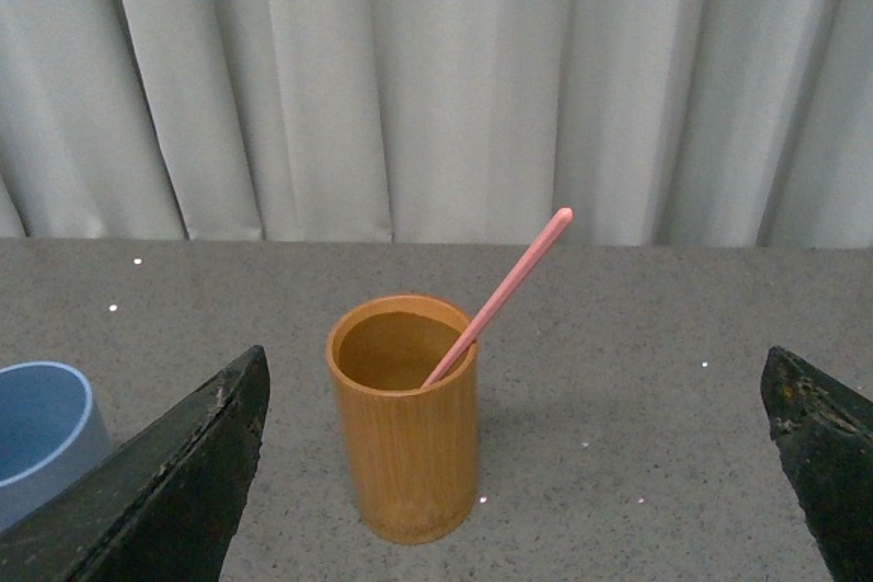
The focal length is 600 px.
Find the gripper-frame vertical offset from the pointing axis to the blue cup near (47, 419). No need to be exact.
210 millimetres down.
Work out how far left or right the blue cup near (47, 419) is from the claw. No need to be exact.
254 millimetres to the left.
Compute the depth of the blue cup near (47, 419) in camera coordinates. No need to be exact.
358 millimetres.
